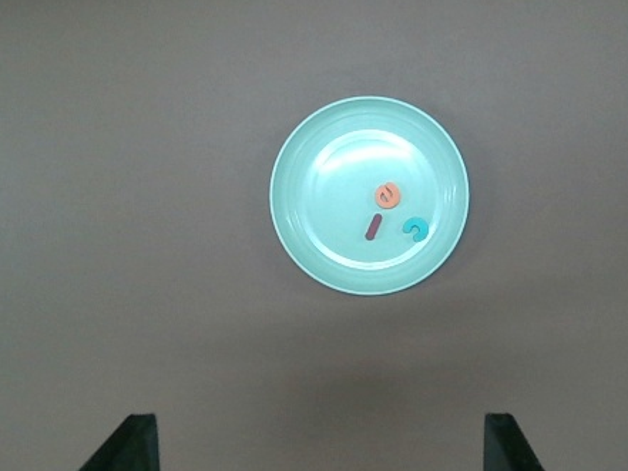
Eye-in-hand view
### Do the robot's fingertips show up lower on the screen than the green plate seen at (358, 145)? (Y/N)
Y.

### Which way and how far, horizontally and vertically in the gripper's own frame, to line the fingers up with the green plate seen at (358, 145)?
Right by 1.0 centimetres, then up by 9.9 centimetres.

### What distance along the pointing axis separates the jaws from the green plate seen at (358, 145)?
40.9 centimetres.

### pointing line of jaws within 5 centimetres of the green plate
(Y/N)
N.

